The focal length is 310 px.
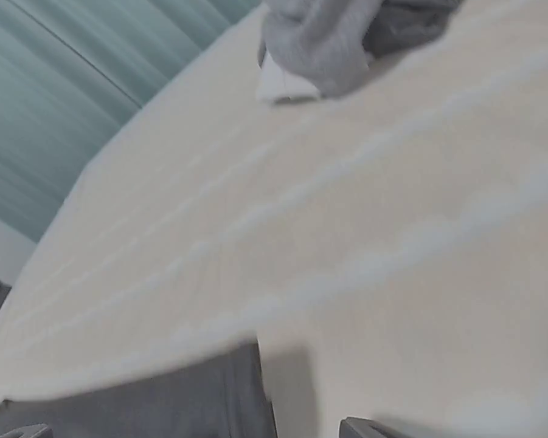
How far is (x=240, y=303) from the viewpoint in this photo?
0.565ft

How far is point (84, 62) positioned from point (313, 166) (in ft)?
5.087

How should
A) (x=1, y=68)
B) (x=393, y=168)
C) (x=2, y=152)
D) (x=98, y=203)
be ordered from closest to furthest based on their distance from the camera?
(x=393, y=168) → (x=98, y=203) → (x=1, y=68) → (x=2, y=152)

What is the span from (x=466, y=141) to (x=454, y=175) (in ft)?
0.077

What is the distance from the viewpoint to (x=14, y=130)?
141.9cm

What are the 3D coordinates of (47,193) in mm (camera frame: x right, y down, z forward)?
(-1468, -220, 1742)

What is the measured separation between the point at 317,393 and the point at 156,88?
1.537 meters

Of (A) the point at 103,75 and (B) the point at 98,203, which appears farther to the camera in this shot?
(A) the point at 103,75

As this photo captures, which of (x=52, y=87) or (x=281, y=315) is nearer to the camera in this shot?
(x=281, y=315)

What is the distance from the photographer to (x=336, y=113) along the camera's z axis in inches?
9.36

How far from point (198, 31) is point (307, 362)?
1.431 meters

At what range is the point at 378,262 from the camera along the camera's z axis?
140 mm

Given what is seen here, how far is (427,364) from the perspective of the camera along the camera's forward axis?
0.331 feet

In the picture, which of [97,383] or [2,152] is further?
[2,152]

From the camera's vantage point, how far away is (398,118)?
0.194 m

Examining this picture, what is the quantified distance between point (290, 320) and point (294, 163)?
0.398 feet

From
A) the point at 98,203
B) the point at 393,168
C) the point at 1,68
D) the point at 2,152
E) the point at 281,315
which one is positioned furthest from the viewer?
the point at 2,152

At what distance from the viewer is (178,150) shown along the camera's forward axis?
0.440 meters

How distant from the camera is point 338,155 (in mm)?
206

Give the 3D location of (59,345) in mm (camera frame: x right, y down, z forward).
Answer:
(-246, 145, 290)

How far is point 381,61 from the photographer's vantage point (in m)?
0.249

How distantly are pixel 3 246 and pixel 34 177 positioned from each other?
2.478 feet

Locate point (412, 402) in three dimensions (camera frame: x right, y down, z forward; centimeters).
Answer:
(5.0, 5.9, 9.5)
